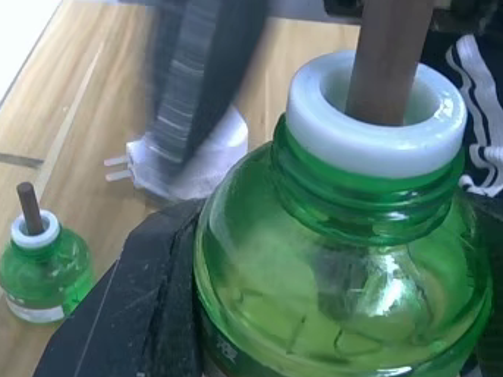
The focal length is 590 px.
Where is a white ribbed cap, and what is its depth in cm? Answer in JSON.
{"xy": [414, 148], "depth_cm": 6.4}
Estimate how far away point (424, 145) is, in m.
0.064
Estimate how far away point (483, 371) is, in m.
0.083
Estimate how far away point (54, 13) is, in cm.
51.2
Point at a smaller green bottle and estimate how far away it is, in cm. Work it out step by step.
Position in the image: (46, 272)
Endpoints: (9, 306), (71, 232)
Span in pixels = sqrt((71 - 9)**2 + (306 - 232)**2) = 97 px
Actual span ~ 4.4 cm
Depth = focal length * actual span / span in pixels = 590 * 4.4 / 97 = 26.8 cm
